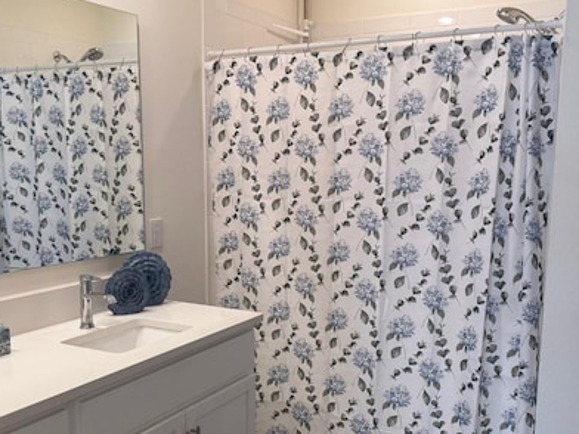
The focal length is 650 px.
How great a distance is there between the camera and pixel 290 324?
2.78 m

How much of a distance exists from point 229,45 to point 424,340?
1.61 metres

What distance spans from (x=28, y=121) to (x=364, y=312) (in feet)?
4.67

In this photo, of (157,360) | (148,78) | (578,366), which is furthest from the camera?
(148,78)

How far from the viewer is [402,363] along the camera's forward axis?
8.29 feet

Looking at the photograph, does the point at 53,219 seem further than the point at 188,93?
No

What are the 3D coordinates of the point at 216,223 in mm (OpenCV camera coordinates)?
(-331, 32, 2916)

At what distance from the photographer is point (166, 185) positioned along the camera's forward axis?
268 cm

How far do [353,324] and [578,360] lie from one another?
2.79 ft

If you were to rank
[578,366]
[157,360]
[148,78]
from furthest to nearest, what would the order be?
[148,78] → [578,366] → [157,360]

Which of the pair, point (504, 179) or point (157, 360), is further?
point (504, 179)

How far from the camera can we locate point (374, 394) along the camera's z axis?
2.60 meters

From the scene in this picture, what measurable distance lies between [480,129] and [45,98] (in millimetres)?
1495

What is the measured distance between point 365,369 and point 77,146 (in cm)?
141

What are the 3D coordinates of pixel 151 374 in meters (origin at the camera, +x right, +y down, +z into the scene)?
(-0.39, 0.45, 1.80)

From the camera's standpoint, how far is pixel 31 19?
2084mm

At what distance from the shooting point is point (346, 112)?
258 centimetres

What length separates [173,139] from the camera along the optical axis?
272 centimetres

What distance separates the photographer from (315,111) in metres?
2.66

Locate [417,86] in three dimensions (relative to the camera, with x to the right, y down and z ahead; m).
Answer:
(0.47, -0.48, 2.44)

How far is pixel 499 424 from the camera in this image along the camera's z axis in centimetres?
237

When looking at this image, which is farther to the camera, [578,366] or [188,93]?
[188,93]

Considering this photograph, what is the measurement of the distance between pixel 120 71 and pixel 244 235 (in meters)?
0.86
